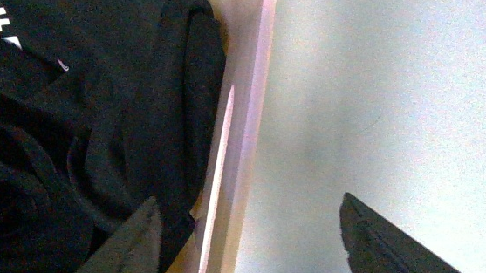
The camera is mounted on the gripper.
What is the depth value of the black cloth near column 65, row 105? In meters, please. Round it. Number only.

0.23

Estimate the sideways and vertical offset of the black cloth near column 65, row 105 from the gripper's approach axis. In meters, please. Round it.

left: 0.11, down: 0.04

